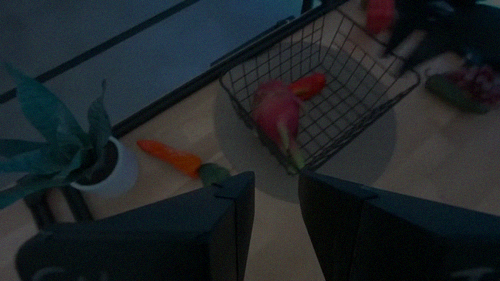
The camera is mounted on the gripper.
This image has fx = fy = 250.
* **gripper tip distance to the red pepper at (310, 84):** 44.7 centimeters
